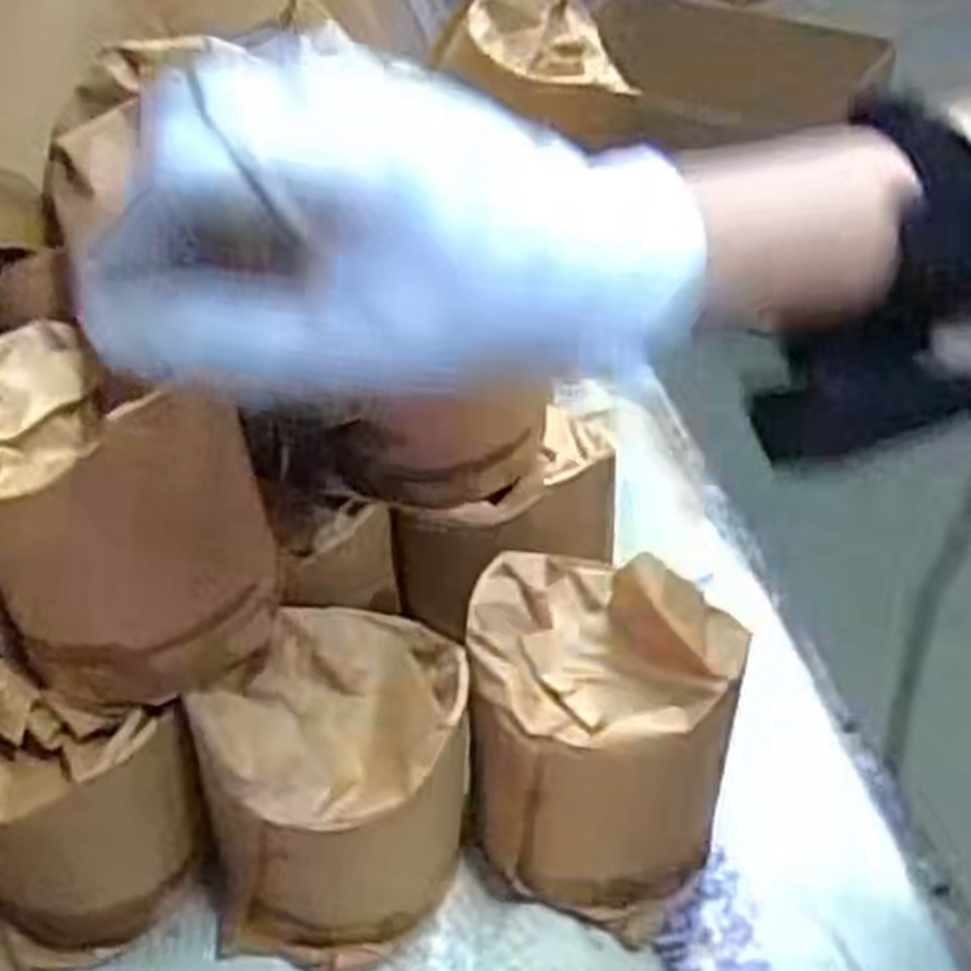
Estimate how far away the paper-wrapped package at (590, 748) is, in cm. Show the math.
Edges: (639, 553), (639, 945)
Real size: about 15.5 cm
Apparent size = 945 - 553 = 392 px
Focal length: about 1240 px
Depth = focal length * real size / apparent size = 1240 * 15.5 / 392 = 49.0 cm
